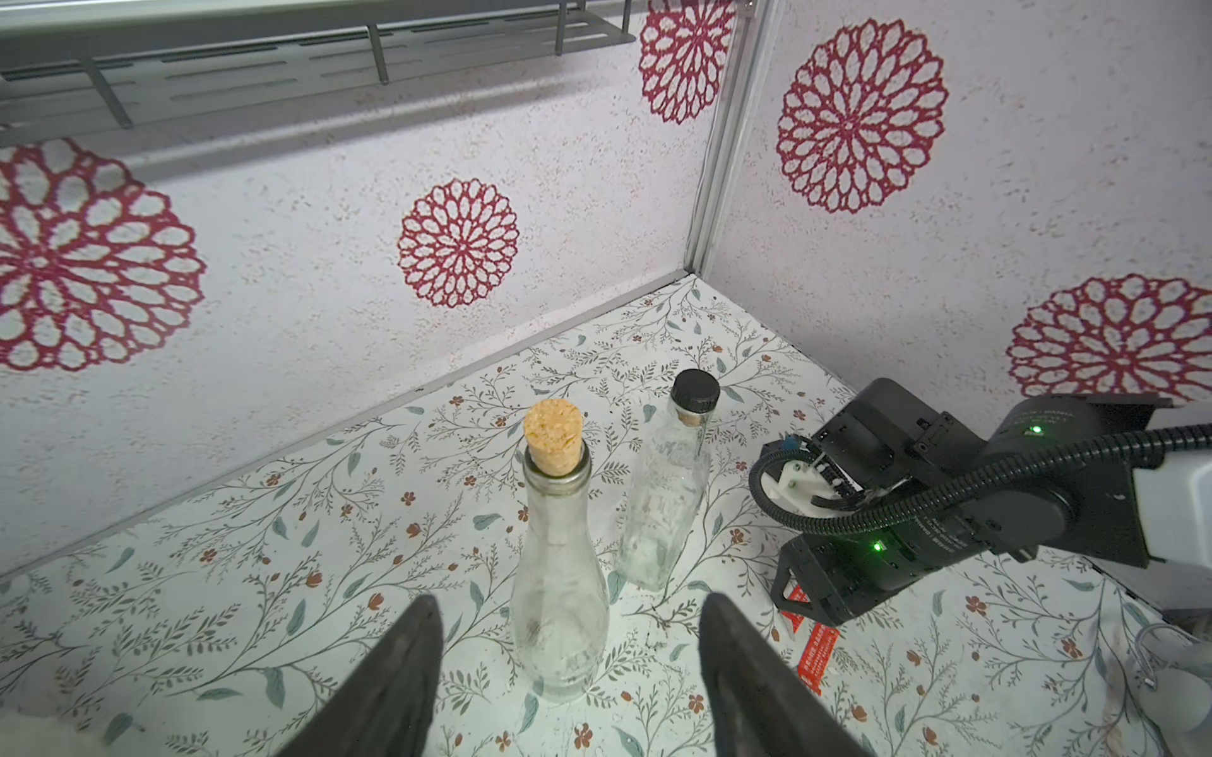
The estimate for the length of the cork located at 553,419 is 0.03 metres.
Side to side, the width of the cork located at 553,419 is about 0.02 metres.
